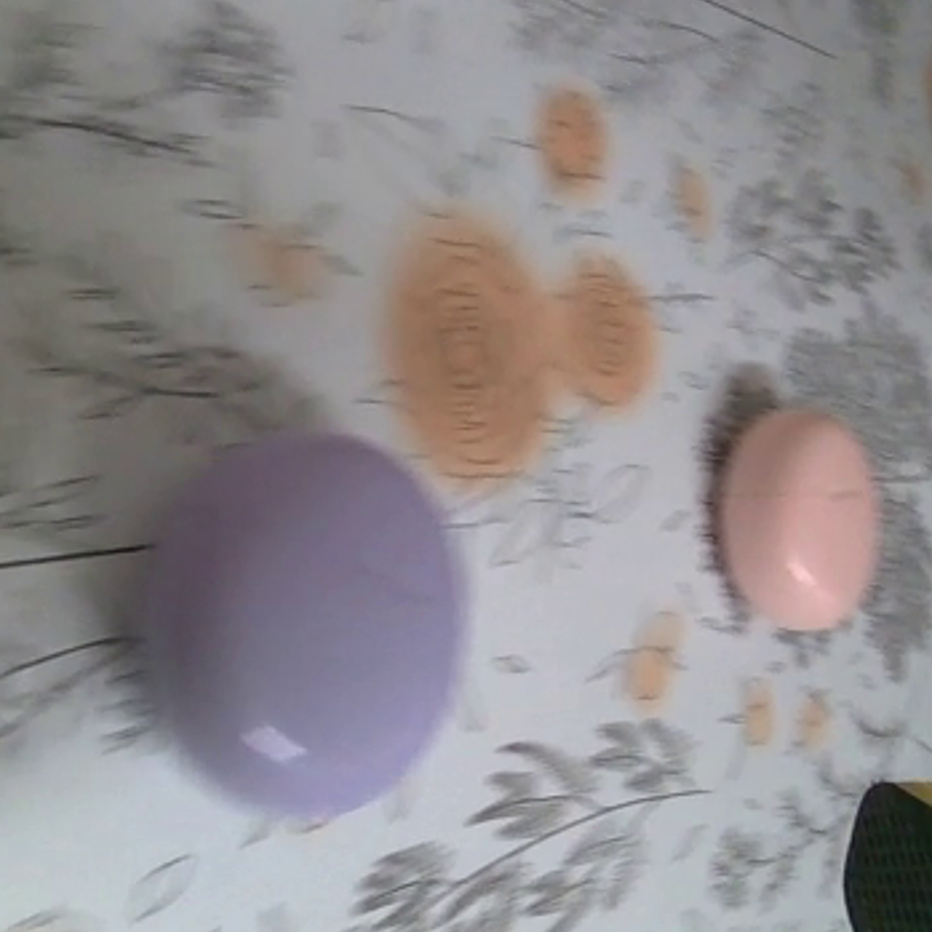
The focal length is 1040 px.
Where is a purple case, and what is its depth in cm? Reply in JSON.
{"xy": [303, 623], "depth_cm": 12.1}
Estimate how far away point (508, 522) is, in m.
0.182
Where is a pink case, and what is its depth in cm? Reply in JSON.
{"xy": [797, 516], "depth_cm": 21.7}
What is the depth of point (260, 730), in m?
0.118
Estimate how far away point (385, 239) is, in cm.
16.7
